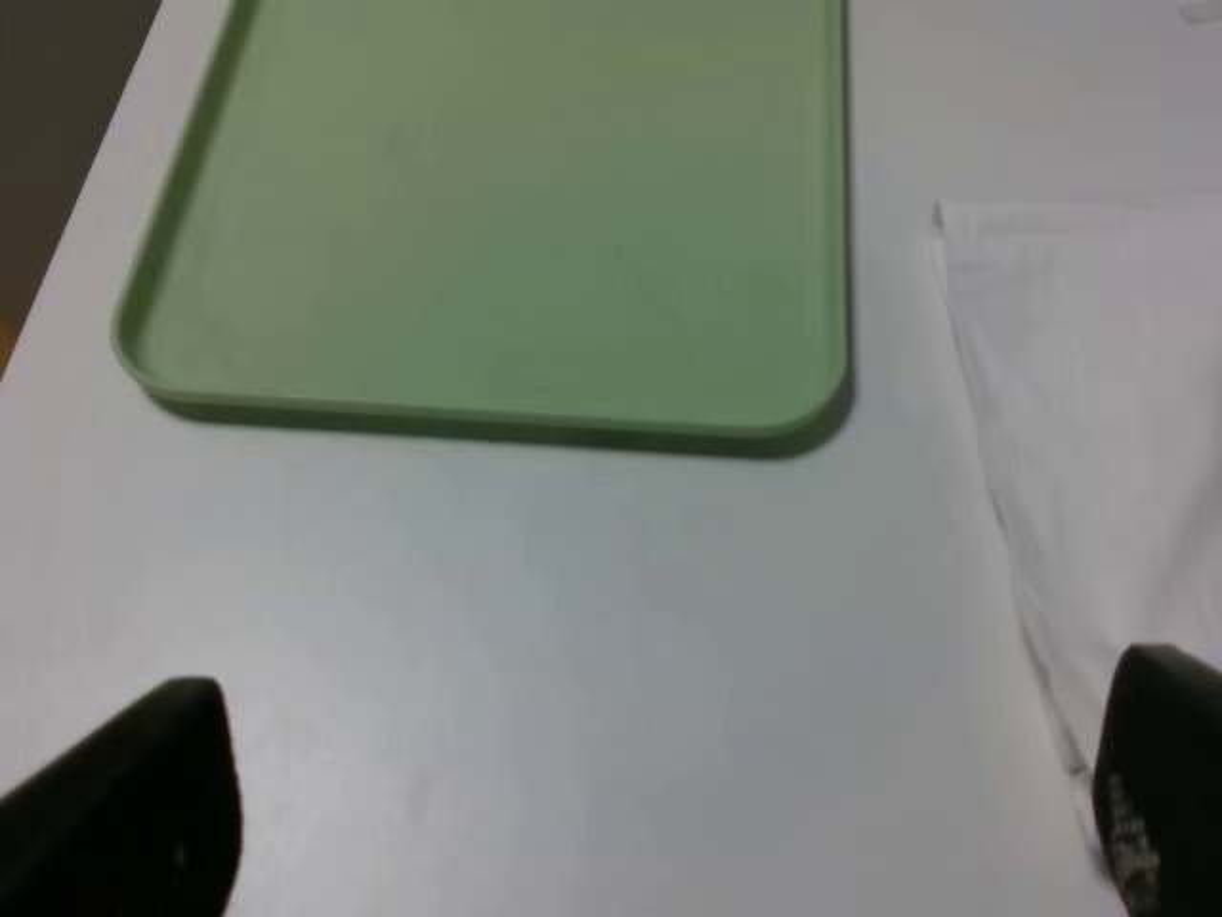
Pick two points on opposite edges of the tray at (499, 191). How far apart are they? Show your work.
Actual span ≈ 24.0 cm
Edges: (149, 228), (848, 228)
Apparent span = 848 − 149 = 699 px
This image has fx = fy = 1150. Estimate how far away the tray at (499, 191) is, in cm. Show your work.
Distance = focal length × actual span / apparent span = 1150 × 24.0 / 699 = 39.5 cm
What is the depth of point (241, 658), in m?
0.331
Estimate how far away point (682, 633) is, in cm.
33.2
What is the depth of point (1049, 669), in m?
0.327
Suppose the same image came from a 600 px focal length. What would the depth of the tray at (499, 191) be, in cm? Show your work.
Distance = focal length × actual span / apparent span = 600 × 24.0 / 699 = 20.6 cm
